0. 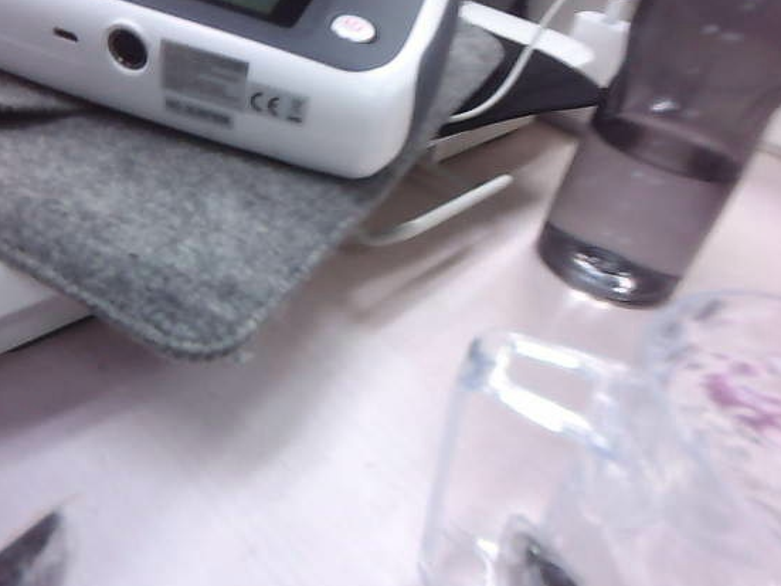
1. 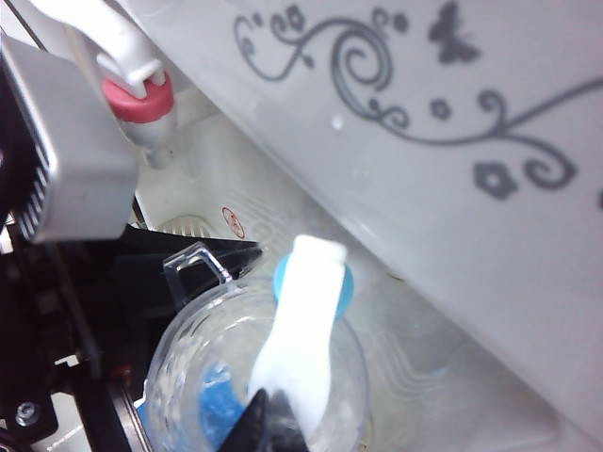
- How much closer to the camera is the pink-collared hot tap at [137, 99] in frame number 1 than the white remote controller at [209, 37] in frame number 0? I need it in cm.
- 2.5 centimeters
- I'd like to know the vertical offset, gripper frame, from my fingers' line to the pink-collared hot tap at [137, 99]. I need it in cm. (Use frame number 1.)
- up by 3.8 centimeters
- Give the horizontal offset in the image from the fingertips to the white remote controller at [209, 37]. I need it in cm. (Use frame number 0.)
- left by 3.2 centimeters
